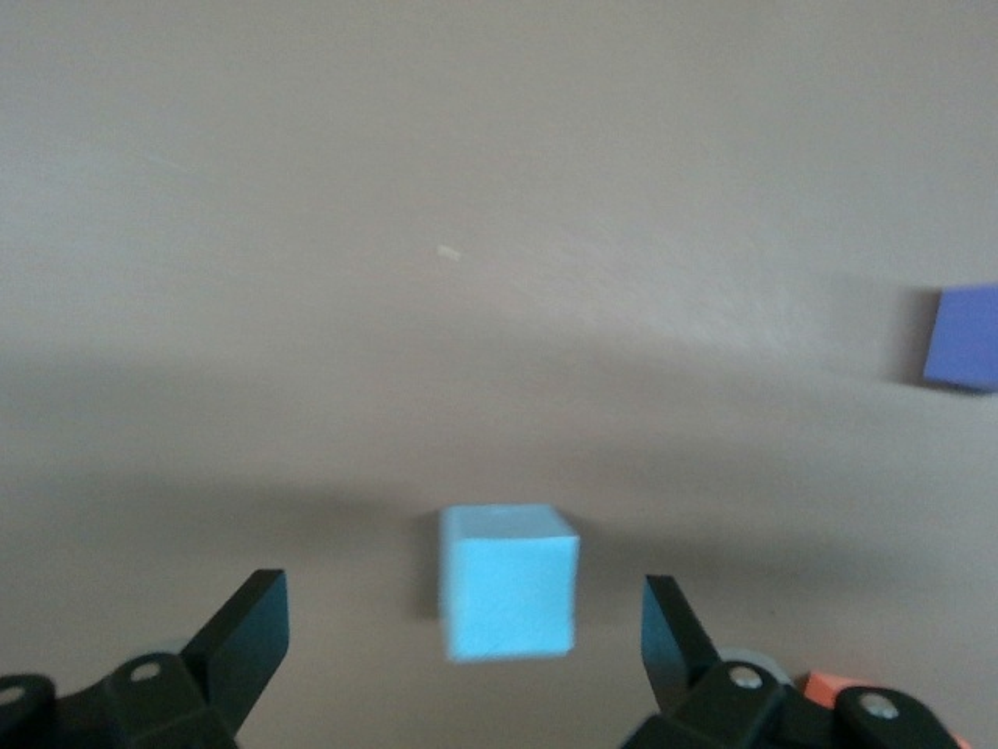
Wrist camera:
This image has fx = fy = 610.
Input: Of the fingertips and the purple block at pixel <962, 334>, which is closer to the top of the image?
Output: The purple block at pixel <962, 334>
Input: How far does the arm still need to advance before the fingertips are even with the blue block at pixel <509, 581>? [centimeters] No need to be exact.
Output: 12 cm
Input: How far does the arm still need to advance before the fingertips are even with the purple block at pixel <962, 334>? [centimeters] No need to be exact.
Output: 21 cm
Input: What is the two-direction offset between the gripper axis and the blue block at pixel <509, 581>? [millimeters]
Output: 13 mm right / 42 mm down
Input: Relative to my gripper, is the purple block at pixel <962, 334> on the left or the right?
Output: Right
